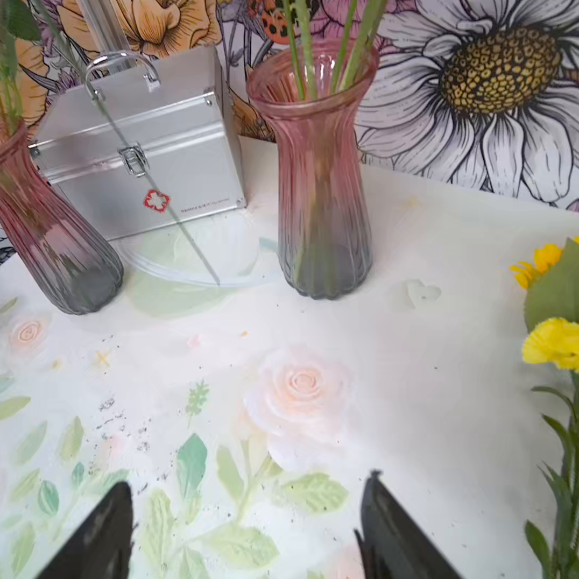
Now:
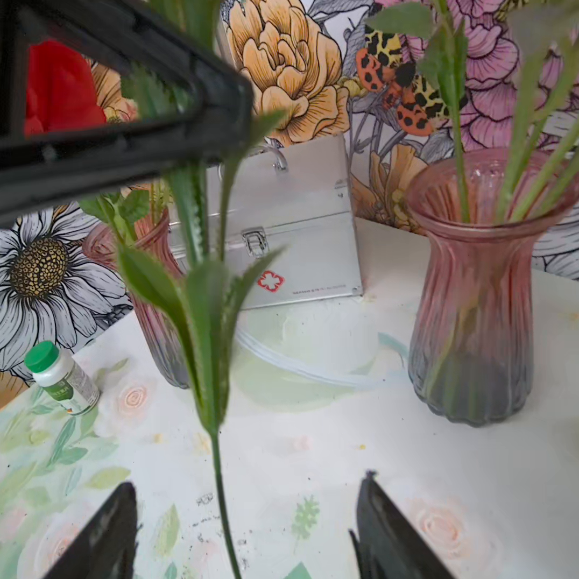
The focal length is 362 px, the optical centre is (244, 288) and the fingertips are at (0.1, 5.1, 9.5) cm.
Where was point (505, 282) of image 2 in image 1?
[336, 158]
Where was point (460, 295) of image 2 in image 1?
[303, 176]
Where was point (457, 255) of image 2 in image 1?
[293, 136]
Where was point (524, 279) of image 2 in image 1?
[349, 152]
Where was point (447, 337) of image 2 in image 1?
[302, 220]
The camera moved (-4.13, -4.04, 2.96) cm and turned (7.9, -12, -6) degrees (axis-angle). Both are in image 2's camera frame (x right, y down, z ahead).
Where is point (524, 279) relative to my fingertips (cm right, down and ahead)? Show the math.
In image 1: (349, 152)
Lens distortion: small
Without the rotation = (349, 152) rotated by (-7.9, 12, 6) degrees = (444, 213)
Disparity in x = 444 - 524 = -80 px
Pixels from centre = 444 - 244 = 200 px
Depth = (focal length * move right - pixels from centre * move ahead) / disparity = (362 * (-4.13) - 200 * 2.96) / (-80) = (-1495.06 - 592) / (-80) = -2087.06 / (-80) = 26.1 cm
Right of the camera = (x - centre x) * depth / focal length = (524 - 244) * 26.1 / 362 = 20.2 cm
Down from the camera = (y - centre y) * depth / focal length = (279 - 288) * 26.1 / 362 = -0.6 cm
From the fingertips = (right, down, depth) - fingertips = (20.2, -0.6, 26.1) - (0.1, 5.1, 9.5) = (20.1, -5.7, 16.6) cm
Between the fingers? no
